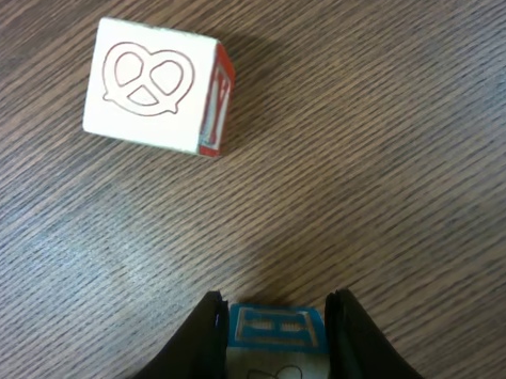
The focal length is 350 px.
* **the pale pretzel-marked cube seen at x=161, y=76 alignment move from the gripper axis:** left by 2.9 centimeters, up by 5.9 centimeters
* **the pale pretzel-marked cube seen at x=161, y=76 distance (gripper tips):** 6.8 centimeters
